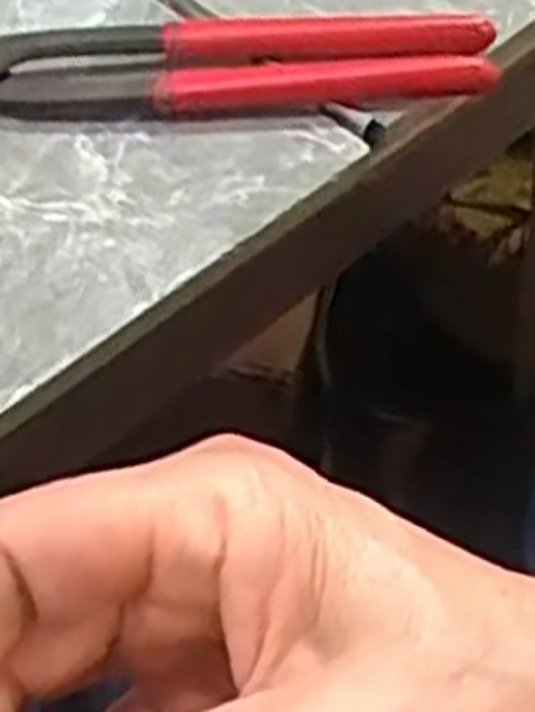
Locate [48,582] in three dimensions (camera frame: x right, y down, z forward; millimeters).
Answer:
(-35, 37, 192)

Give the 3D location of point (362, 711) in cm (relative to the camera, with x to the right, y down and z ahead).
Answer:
(1.5, 5.5, 18.5)

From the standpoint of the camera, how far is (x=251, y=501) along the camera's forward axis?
0.196m

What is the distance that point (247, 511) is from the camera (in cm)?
19.5

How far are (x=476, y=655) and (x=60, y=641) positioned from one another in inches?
2.72

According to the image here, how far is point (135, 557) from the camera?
7.63 inches

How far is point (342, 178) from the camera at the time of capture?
40.6 cm

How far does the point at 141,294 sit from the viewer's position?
37.5cm

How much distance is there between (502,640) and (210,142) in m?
0.250

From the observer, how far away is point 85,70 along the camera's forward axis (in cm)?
43.1

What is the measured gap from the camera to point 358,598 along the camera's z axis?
193 millimetres

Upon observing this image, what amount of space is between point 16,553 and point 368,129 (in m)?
0.260

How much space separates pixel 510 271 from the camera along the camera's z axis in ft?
3.649

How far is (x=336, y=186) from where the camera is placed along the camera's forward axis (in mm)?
405

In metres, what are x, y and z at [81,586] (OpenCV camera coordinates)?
(-0.030, 0.038, 0.194)
